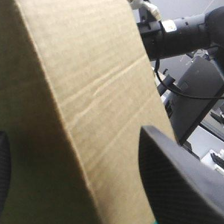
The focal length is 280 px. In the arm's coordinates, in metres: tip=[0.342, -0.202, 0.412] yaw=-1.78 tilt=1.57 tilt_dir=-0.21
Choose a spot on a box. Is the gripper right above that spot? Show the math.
Box: at (34, 66)
Where the gripper would land: (58, 168)
Gap right in the image ≈ -0.034 m
Gap up in the image ≈ 0.004 m
Image right, in the arm's axes = (cos(yaw), sin(yaw)) = (cos(-1.78), sin(-1.78)) = (-0.208, -0.978)
Image up, in the arm's axes = (-sin(yaw), cos(yaw)) = (0.978, -0.208)
Move = gap right × image right + gap up × image up = -0.034 × (-0.208, -0.978) + 0.004 × (0.978, -0.208) = (0.011, 0.032) m
Goal = tip + move = (0.342, -0.202) + (0.011, 0.032) = (0.353, -0.170) m
Length of the move = √(0.011² + 0.032²) = 0.034 m
Lined up (within 0.02 m)? 0.034 ≥ 0.02, so no
